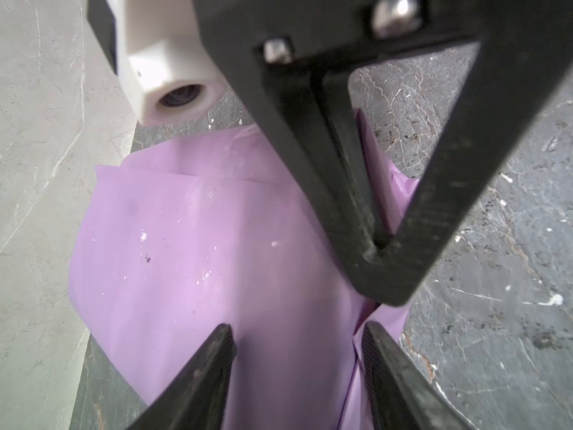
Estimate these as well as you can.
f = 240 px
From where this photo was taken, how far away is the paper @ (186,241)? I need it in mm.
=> Maybe 126 mm.
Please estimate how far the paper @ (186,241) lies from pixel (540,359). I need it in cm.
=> Around 16.4 cm.
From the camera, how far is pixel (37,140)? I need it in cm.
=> Looks like 35.3 cm.
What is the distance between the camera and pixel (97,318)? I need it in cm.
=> Approximately 16.5 cm.
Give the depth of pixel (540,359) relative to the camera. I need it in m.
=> Roughly 0.096 m.
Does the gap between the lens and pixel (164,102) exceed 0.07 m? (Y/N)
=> Y.
